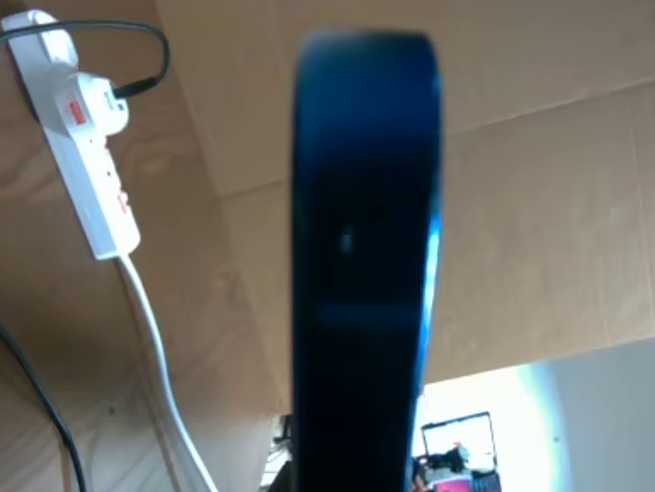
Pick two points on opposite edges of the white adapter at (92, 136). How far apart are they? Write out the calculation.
Actual span ≈ 6.5 cm
Opposite edges: (53, 153), (126, 123)
Span in the image = √((126 - 53)² + (153 - 123)²) = 79 px
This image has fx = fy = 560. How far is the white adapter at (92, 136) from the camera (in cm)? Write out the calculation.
Distance = focal length × actual span / span in the image = 560 × 6.5 / 79 = 46.1 cm
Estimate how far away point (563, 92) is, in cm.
82.1
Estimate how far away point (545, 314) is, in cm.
93.3
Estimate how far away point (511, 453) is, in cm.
350.9
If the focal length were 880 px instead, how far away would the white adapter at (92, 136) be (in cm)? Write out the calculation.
Distance = focal length × actual span / span in the image = 880 × 6.5 / 79 = 72.4 cm
